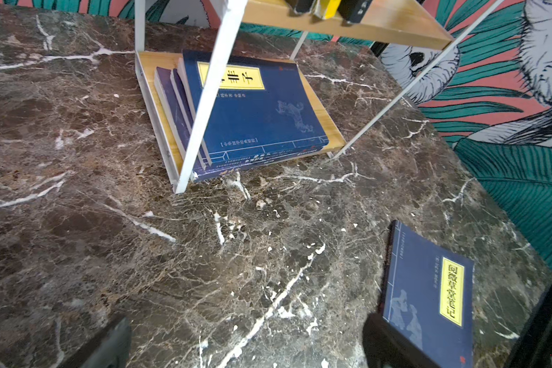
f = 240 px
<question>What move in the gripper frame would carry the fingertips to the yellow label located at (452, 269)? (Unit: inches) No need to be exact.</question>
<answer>Right: 13in / down: 7in / forward: 9in.</answer>
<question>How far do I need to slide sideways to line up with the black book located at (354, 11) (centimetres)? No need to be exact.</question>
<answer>Right: 8cm.</answer>
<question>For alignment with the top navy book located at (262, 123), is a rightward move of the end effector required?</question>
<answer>Yep.</answer>
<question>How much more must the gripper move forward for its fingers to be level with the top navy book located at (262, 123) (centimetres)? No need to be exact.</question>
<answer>24cm.</answer>
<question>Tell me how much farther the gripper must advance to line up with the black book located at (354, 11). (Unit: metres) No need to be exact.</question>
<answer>0.14m.</answer>
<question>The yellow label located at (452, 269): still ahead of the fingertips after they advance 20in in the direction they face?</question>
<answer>Nope.</answer>
